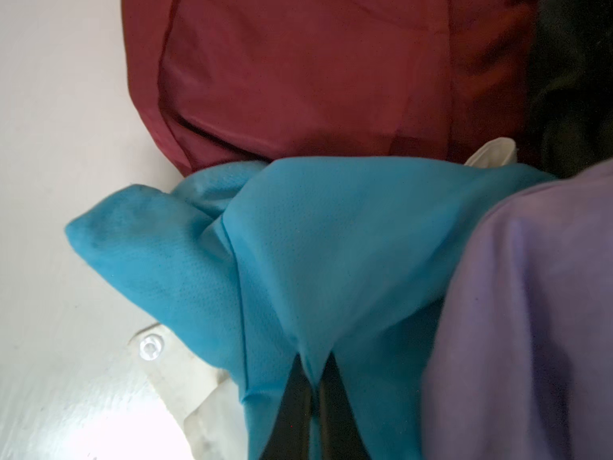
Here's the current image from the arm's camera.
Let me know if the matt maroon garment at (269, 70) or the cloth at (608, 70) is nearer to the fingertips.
matt maroon garment
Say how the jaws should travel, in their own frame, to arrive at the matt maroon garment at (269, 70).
2.0 cm to the left / 8.7 cm up / 9.6 cm forward
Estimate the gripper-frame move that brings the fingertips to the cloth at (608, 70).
14.6 cm to the right / 8.7 cm up / 8.3 cm forward
